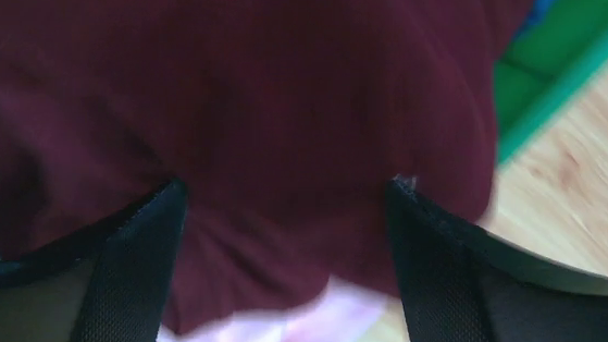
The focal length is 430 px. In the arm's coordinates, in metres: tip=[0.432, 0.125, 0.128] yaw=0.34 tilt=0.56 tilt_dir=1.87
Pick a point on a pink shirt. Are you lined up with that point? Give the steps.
Pink shirt: at (292, 338)
Spot straight below the gripper: (284, 191)
Gap right in the image ≈ 0.004 m
Gap up in the image ≈ -0.111 m
Image right, in the arm's axes = (cos(yaw), sin(yaw)) = (cos(0.34), sin(0.34)) = (0.943, 0.333)
Image up, in the arm's axes = (-sin(yaw), cos(yaw)) = (-0.333, 0.943)
Move = gap right · image right + gap up · image up = 0.004 · (0.943, 0.333) + (-0.111) · (-0.333, 0.943) = (0.041, -0.103) m
Goal = tip + move = (0.432, 0.125) + (0.041, -0.103) = (0.473, 0.022) m
Length of the move = √(0.041² + (-0.103)²) = 0.111 m
Lined up (within 0.02 m)? 0.111 ≥ 0.02, so no
